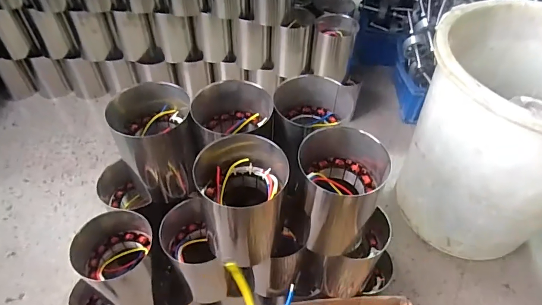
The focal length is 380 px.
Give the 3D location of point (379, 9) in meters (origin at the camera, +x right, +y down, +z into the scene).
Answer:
(0.386, -0.508, 1.359)

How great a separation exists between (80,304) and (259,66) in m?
0.79

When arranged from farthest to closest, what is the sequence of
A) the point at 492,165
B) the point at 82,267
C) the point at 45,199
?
1. the point at 45,199
2. the point at 492,165
3. the point at 82,267

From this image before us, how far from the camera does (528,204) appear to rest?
69.9cm

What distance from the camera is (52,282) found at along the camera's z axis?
0.85m

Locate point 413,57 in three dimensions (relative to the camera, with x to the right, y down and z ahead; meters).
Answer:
(0.416, -0.277, 1.105)

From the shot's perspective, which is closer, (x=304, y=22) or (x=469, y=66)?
(x=469, y=66)

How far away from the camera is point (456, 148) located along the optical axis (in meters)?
0.72

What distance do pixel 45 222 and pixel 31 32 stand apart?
1.890ft

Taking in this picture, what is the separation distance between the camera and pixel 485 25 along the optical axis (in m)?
0.83

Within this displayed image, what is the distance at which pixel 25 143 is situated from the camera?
3.737ft

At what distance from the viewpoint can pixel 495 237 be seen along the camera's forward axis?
80.9 cm

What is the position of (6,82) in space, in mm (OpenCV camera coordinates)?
(-851, -224, 1240)

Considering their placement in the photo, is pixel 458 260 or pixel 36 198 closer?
pixel 458 260

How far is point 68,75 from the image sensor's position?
1236 mm

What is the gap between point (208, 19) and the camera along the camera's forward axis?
3.587ft

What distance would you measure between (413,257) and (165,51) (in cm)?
91.6

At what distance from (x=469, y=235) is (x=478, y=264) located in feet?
0.46

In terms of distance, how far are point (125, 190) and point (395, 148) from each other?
0.82 m

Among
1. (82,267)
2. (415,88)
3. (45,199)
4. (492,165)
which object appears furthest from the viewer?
(415,88)

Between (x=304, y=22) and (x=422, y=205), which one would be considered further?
(x=304, y=22)

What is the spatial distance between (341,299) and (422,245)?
34.5cm

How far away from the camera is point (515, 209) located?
2.363ft
